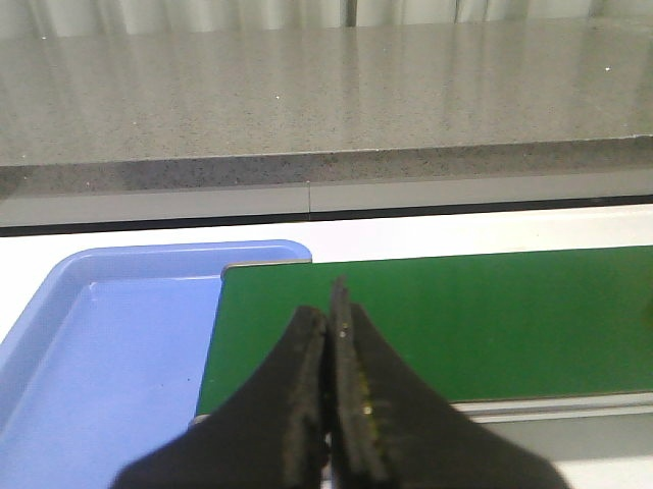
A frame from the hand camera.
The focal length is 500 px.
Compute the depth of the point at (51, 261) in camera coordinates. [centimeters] 56.8
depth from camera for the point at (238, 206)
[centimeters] 61.9
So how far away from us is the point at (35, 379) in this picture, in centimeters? 42.6
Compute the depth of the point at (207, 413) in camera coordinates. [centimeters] 31.8
